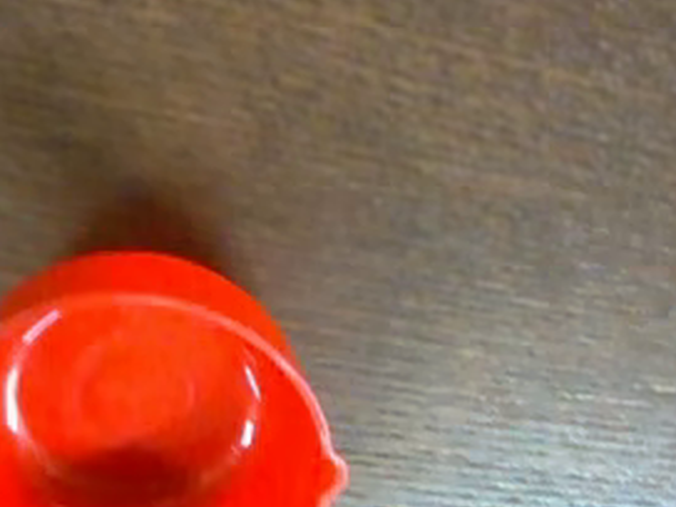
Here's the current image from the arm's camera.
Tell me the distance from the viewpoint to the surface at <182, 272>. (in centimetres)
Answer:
12.1 centimetres.
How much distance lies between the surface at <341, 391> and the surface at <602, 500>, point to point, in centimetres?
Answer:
5.7 centimetres.
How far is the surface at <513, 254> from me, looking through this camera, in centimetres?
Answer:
14.7 centimetres.
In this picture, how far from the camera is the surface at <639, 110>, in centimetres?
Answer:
14.7 centimetres.
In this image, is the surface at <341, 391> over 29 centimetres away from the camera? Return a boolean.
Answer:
False
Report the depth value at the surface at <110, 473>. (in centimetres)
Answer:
13.5 centimetres.
